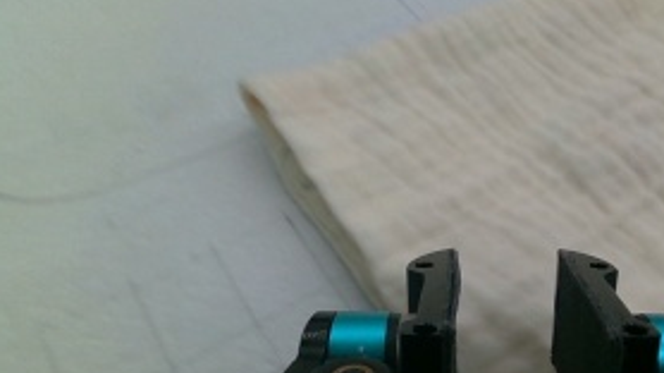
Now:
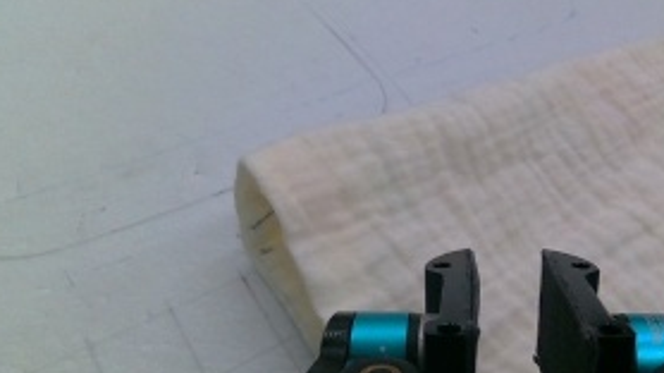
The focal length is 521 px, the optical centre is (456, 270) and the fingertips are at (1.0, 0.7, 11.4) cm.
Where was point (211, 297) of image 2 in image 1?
[255, 237]
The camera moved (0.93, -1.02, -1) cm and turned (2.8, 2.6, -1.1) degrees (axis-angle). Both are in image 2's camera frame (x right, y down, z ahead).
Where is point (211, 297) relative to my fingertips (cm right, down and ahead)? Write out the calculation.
Same point in image 1: (255, 237)
Lens distortion: small
With the camera's turn undone = (255, 237) rotated by (-2.8, -2.6, 1.1) degrees = (228, 258)
Shift in y = 258 − 297 = -39 px
Pixels from centre = 258 − 270 = -12 px
Depth = (focal length × move down − pixels from centre × move ahead) / shift = (521 × (-1.02) − (-12) × (-1)) / (-39) = (-531.42 − 12) / (-39) = -543.42 / (-39) = 13.9 cm
Right of the camera = (x − centre x) × depth / focal length = (211 − 456) × 13.9 / 521 = -6.5 cm
Down from the camera = (y − centre y) × depth / focal length = (297 − 270) × 13.9 / 521 = 0.7 cm
Offset = (right, down, depth) − fingertips = (-6.5, 0.7, 13.9) − (1.0, 0.7, 11.4) = (-7.5, 0.0, 2.5) cm
Between the fingers? no
